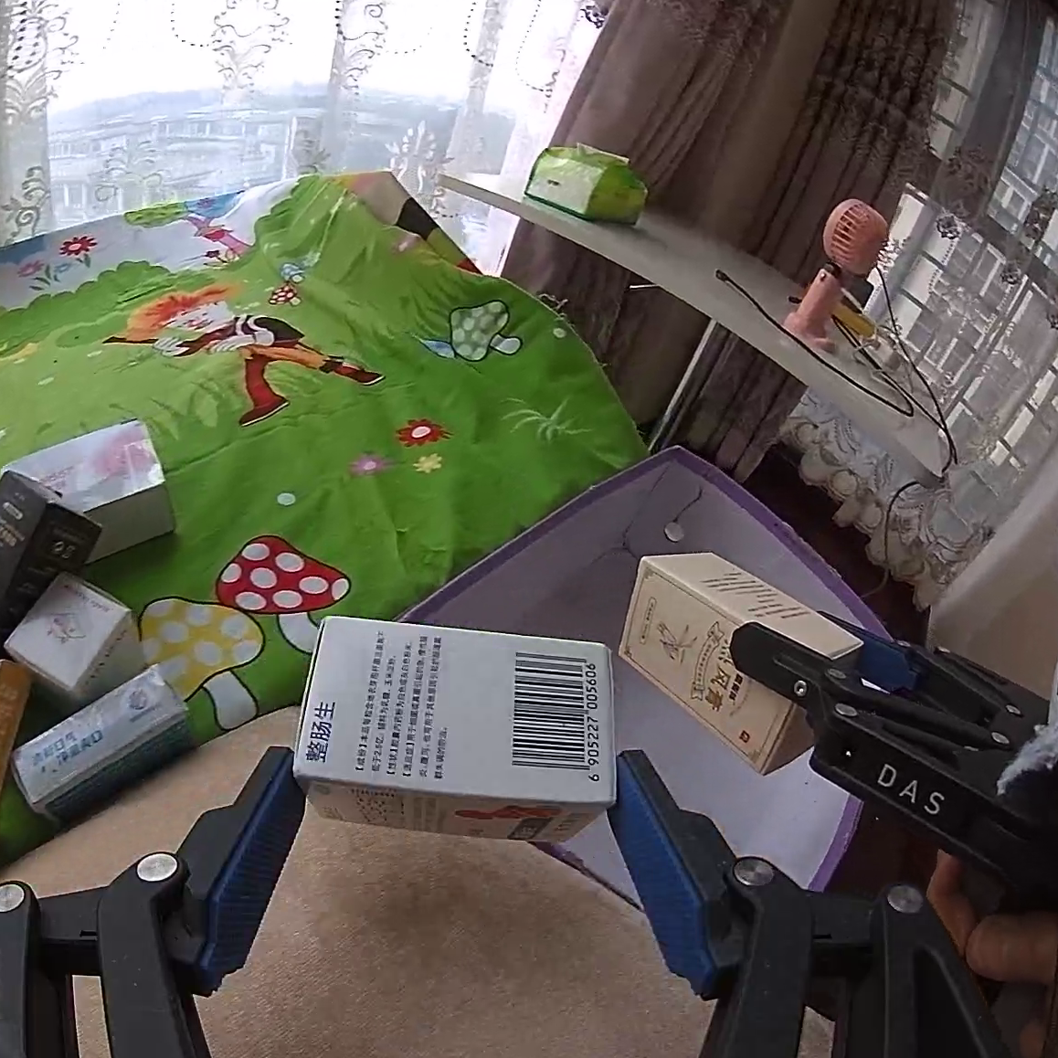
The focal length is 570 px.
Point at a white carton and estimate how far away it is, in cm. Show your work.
Position in the image: (425, 728)
Endpoints: (302, 715), (613, 747)
Size in the image = √((613 − 302)² + (747 − 715)²) = 313 px
Actual size ≈ 6.5 cm
Distance = focal length × actual size / size in the image = 570 × 6.5 / 313 = 11.8 cm
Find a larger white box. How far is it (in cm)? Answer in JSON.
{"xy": [105, 472], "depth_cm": 23.4}
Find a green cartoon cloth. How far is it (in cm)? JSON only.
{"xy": [278, 328], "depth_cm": 41.7}
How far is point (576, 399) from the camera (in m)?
0.400
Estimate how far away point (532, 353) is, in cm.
41.0
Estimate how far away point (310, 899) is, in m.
0.130
